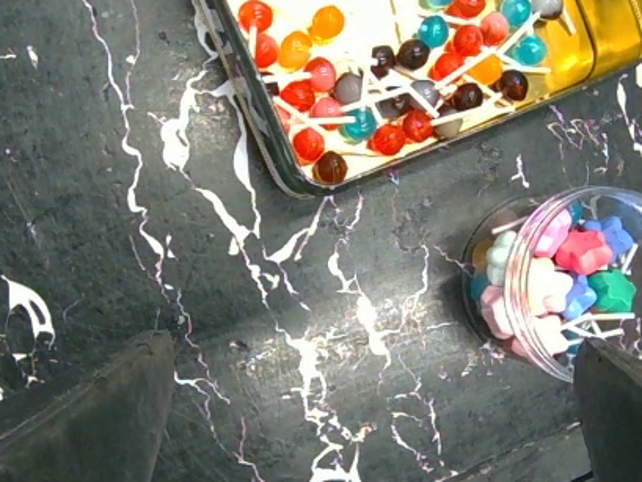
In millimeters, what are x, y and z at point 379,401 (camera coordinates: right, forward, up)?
(28, 312, -75)

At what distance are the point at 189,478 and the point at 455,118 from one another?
195 millimetres

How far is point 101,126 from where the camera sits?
288mm

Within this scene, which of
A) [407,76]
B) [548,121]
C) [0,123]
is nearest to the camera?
[0,123]

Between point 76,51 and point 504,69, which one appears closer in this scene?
point 76,51

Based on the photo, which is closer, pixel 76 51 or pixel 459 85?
pixel 76 51

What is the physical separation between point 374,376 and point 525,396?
79 mm

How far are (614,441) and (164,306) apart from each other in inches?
8.36

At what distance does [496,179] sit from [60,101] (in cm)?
19.4

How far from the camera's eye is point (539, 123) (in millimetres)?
325

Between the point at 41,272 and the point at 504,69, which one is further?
the point at 504,69

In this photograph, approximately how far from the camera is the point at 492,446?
32.4cm

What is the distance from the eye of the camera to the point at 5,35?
28.1 centimetres

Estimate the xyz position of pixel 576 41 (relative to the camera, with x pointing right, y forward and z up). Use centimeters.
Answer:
(12.1, 31.4, 9.4)

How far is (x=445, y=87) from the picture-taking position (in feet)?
1.00

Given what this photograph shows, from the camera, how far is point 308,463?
30.7 centimetres

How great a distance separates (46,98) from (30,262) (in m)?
0.07

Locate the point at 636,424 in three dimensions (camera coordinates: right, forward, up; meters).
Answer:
(0.053, 0.108, -0.031)

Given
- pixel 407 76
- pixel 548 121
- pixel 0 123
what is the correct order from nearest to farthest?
pixel 0 123 < pixel 407 76 < pixel 548 121

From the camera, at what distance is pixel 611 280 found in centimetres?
29.8

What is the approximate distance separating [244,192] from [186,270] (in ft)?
0.14

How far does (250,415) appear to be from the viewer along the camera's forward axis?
301 mm

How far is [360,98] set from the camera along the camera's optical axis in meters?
0.29
